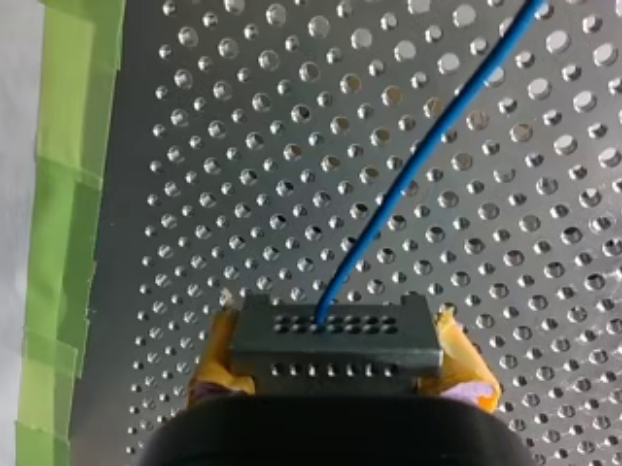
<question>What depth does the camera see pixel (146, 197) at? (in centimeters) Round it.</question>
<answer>32 cm</answer>
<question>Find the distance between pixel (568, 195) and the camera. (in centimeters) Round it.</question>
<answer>27 cm</answer>
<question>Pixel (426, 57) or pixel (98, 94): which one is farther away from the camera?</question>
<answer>Pixel (98, 94)</answer>
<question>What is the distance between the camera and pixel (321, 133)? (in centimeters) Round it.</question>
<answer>28 cm</answer>
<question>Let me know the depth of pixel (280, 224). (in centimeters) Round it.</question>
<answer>31 cm</answer>
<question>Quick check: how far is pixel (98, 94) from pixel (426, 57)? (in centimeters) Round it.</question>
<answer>17 cm</answer>
